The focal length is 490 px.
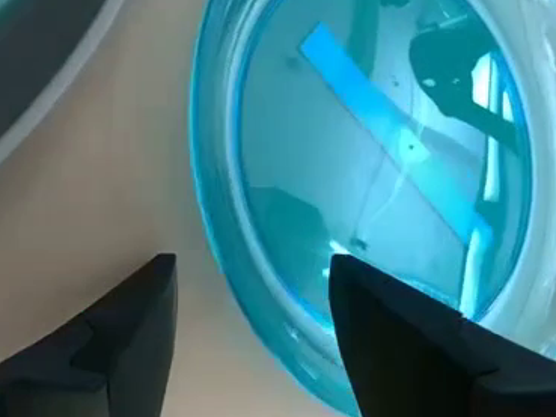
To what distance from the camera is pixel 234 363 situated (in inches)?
4.50

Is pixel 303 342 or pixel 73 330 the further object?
pixel 303 342

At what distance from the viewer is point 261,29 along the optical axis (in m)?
0.123

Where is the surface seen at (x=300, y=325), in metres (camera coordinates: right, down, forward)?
(0.005, 0.029, 0.126)

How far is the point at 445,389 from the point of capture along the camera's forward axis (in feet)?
0.225

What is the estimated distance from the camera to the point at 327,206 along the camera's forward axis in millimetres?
134

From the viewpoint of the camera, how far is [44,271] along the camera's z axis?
9.0 cm

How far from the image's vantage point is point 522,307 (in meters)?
0.181

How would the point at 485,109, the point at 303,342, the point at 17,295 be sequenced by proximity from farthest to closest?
1. the point at 485,109
2. the point at 303,342
3. the point at 17,295

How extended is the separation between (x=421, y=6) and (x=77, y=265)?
0.424 ft

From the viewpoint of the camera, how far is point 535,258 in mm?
186

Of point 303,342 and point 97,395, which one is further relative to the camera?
point 303,342

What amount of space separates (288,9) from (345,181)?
4.9 cm

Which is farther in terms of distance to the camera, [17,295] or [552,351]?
[552,351]

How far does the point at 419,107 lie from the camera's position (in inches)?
6.13

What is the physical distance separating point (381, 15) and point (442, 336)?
106 mm

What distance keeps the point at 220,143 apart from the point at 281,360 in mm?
55

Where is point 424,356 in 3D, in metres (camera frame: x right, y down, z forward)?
(0.020, 0.021, 0.073)

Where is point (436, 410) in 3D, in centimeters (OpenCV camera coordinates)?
(2.1, 2.7, 7.1)

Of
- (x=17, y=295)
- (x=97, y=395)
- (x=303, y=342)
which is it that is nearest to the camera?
(x=97, y=395)

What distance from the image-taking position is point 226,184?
0.115 metres

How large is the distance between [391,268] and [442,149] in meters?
0.043

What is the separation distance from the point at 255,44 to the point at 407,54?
5.5 centimetres
